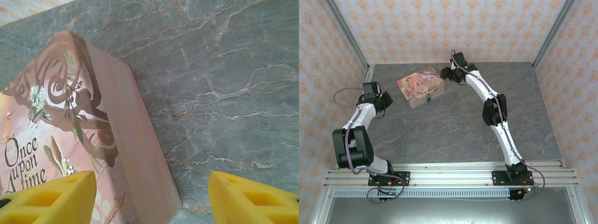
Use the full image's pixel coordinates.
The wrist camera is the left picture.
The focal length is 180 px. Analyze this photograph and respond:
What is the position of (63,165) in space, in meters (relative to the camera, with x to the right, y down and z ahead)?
(-0.063, 0.039, 0.129)

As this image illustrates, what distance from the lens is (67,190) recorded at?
0.07 m

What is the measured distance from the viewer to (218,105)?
16.4 centimetres

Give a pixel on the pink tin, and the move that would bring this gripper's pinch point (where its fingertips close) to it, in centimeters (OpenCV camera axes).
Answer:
[79, 121], offset (-5.0, -2.8, 3.2)

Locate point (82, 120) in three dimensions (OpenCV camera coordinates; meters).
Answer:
(-0.047, 0.007, 0.124)

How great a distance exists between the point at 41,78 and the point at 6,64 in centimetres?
32.4

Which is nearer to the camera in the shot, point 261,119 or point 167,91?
point 261,119

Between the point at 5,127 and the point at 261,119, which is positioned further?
the point at 5,127

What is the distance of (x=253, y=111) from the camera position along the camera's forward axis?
150 millimetres

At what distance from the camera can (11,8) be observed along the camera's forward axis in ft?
1.20

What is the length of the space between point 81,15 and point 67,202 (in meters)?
0.29

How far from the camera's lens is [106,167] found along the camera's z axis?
0.364 ft

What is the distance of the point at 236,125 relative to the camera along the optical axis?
0.15 m

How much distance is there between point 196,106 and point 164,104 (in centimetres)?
3.4

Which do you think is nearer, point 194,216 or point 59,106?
point 59,106

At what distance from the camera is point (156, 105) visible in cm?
19.5

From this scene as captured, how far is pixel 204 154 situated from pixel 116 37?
0.18 meters

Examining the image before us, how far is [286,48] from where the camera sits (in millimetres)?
143
